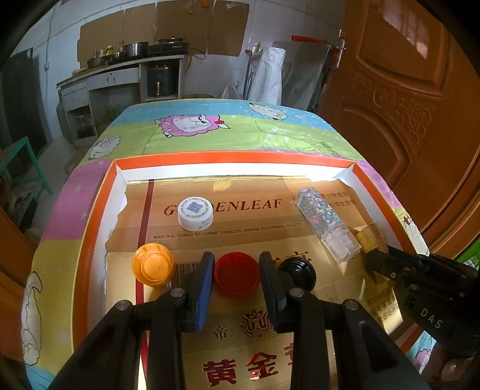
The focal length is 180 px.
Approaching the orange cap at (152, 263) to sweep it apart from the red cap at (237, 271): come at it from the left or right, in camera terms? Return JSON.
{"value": "right"}
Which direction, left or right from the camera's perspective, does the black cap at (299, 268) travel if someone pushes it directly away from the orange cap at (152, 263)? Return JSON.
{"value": "right"}
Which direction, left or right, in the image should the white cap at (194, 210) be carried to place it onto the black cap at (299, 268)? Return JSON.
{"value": "right"}
